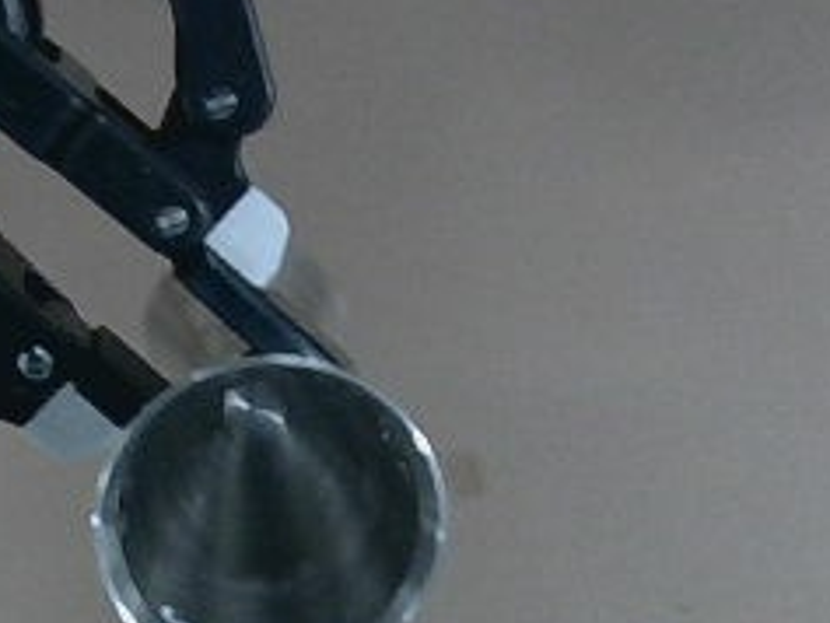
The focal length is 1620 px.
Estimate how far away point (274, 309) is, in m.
0.25
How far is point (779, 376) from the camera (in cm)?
47.1
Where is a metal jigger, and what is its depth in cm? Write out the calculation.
Position in the image: (271, 502)
Edges: (128, 436), (413, 607)
Size in pixels = √((413 - 128)² + (607 - 436)²) = 332 px
True size ≈ 4.6 cm
Distance = focal length · true size / size in pixels = 1620 · 4.6 / 332 = 22.4 cm
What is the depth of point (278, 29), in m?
0.45
